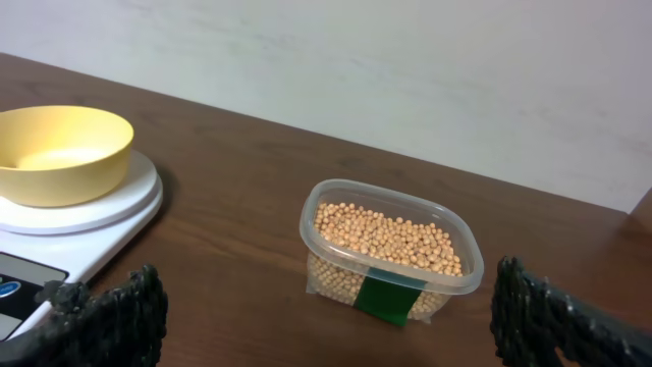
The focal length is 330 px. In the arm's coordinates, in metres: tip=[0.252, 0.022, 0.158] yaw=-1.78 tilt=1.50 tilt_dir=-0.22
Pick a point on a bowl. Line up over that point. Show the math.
Bowl: at (64, 142)
Spot straight below the gripper: below the picture
Offset right in the picture ≈ -0.246 m
Offset up in the picture ≈ 0.236 m
Picture right, in the arm's axes = (cos(yaw), sin(yaw)) = (cos(-1.78), sin(-1.78)) = (-0.208, -0.978)
Picture up, in the arm's axes = (-sin(yaw), cos(yaw)) = (0.978, -0.208)
Move = offset right · picture right + offset up · picture up = -0.246 · (-0.208, -0.978) + 0.236 · (0.978, -0.208) = (0.282, 0.192) m
New position = tip + move = (0.252, 0.022) + (0.282, 0.192) = (0.534, 0.214) m
Distance to move = √(0.282² + 0.192²) = 0.341 m
Lined up already (within 0.02 m)? 0.341 ≥ 0.02, so no
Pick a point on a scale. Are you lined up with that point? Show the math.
Scale: at (59, 241)
Spot straight below the gripper: below the picture
Offset right in the picture ≈ -0.196 m
Offset up in the picture ≈ 0.144 m
Picture right, in the arm's axes = (cos(yaw), sin(yaw)) = (cos(-1.78), sin(-1.78)) = (-0.208, -0.978)
Picture up, in the arm's axes = (-sin(yaw), cos(yaw)) = (0.978, -0.208)
Move = offset right · picture right + offset up · picture up = -0.196 · (-0.208, -0.978) + 0.144 · (0.978, -0.208) = (0.182, 0.162) m
New position = tip + move = (0.252, 0.022) + (0.182, 0.162) = (0.434, 0.184) m
Distance to move = √(0.182² + 0.162²) = 0.244 m
Lined up (within 0.02 m)? 0.244 ≥ 0.02, so no
